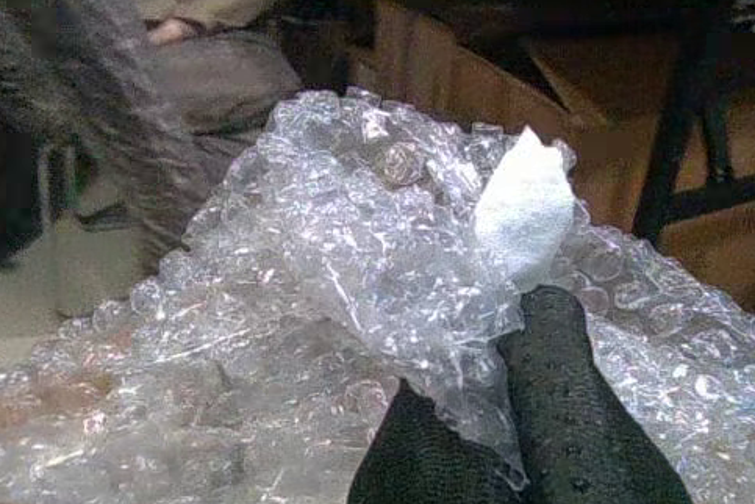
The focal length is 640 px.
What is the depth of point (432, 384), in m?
0.068
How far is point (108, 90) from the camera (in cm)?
47.6
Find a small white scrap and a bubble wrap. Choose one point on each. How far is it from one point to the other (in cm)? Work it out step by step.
Small white scrap: at (522, 213), depth: about 8.6 cm
Bubble wrap: at (218, 399), depth: about 10.5 cm
Offset in the image plane: about 5.6 cm
Depth offset = 10.5 - 8.6 = 1.9 cm
Total distance = sqrt(offset in the image plane^2 + depth offset^2) = sqrt(5.6^2 + 1.9^2) = 5.9 cm
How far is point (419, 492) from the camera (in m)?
0.061
